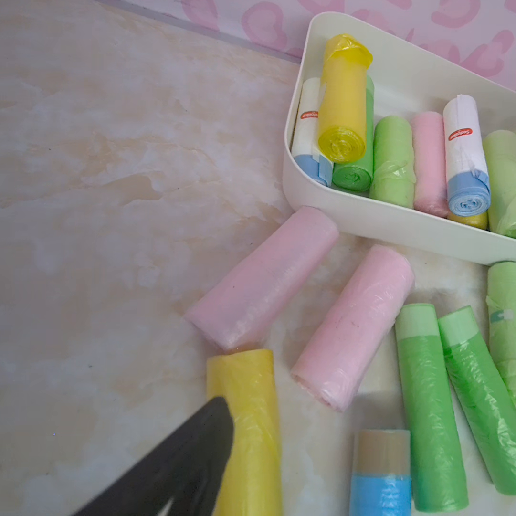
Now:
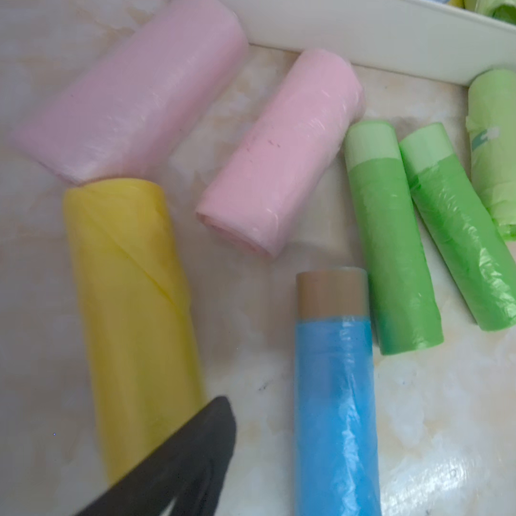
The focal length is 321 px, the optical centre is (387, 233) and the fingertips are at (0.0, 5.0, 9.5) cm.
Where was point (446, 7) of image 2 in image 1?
[476, 228]
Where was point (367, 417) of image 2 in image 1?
out of view
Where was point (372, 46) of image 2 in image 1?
[421, 241]
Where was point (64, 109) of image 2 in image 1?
[226, 295]
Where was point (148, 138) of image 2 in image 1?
[270, 314]
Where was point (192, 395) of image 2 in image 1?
out of view
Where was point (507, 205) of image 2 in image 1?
out of view
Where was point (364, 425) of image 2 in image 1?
out of view
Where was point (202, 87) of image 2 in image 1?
[307, 274]
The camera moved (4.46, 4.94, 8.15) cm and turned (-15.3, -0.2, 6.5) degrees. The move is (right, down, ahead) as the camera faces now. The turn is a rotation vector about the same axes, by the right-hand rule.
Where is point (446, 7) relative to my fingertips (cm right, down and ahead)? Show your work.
Match in image 1: (476, 228)
Lens distortion: small, but non-square pixels can throw off triangulation
Depth by eye ≈ 21.8 cm
Right of the camera ≈ 4.0 cm
Down from the camera ≈ -14.4 cm
Offset = (right, down, depth) - fingertips = (4.0, -14.4, 21.8) - (0.0, 5.0, 9.5) = (4.0, -19.4, 12.3) cm
Is that point where the fingertips would close? no
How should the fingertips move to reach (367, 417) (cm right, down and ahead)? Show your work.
Match in image 1: out of view, so can't triangulate
Depth by eye ≈ 17.2 cm
Right of the camera ≈ -1.0 cm
Down from the camera ≈ 9.3 cm
Offset = (right, down, depth) - fingertips = (-1.0, 9.3, 17.2) - (0.0, 5.0, 9.5) = (-1.0, 4.3, 7.7) cm
Is that point where the fingertips would close? no
